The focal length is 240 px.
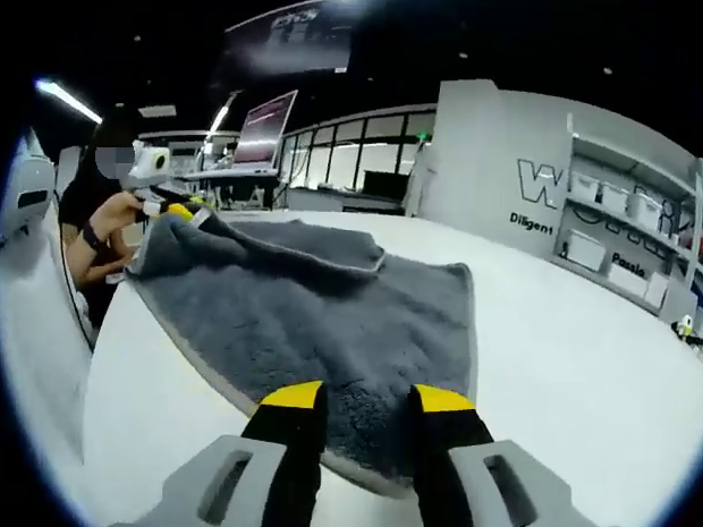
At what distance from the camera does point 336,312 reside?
0.194 meters

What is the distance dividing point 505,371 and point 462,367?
42mm

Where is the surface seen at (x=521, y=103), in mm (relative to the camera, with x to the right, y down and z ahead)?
(1953, -1942, 1811)

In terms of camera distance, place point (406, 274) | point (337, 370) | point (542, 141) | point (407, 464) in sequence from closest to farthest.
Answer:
point (407, 464), point (337, 370), point (406, 274), point (542, 141)

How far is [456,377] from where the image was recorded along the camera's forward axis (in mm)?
135

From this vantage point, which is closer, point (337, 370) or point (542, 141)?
point (337, 370)

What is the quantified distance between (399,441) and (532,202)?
282.9cm

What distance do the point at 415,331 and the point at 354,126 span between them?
5429 mm

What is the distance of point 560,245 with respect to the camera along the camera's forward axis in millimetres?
1667

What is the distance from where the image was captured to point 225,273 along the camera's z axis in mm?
225

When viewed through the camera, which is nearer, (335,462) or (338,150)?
(335,462)

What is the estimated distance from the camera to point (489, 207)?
2382mm

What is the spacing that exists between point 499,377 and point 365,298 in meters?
0.137

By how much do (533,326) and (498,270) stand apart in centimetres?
25.7

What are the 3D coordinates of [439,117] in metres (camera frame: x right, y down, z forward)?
(1.104, -1.913, 2.533)

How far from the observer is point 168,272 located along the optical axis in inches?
8.06

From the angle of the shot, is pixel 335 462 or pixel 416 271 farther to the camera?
pixel 416 271

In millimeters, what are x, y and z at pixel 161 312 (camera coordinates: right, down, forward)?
(-162, 38, 153)

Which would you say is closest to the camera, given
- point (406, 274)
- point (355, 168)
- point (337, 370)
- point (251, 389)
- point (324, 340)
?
point (251, 389)

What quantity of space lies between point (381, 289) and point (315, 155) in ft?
20.312

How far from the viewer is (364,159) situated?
454.5 centimetres

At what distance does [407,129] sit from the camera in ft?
12.193

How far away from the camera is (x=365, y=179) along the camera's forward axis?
13.931ft
